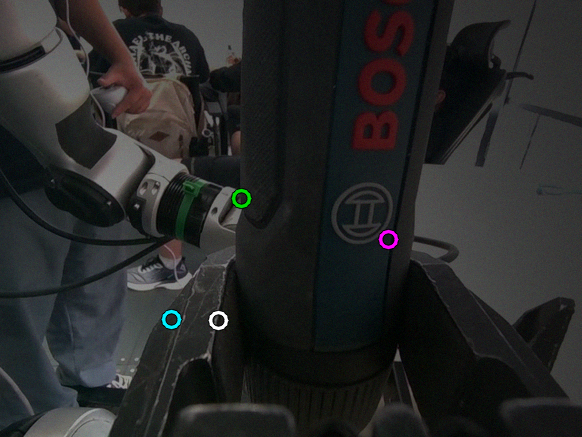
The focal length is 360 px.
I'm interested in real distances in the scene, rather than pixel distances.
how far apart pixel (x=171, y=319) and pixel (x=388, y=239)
I get 0.042 m.

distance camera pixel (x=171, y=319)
0.064 m, roughly.

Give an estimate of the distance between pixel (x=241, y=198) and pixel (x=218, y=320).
0.023 m or so.

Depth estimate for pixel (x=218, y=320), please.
Roughly 0.062 m from the viewpoint.

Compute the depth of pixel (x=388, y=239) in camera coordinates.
0.066 m, roughly.

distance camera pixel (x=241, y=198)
It's about 0.071 m away.

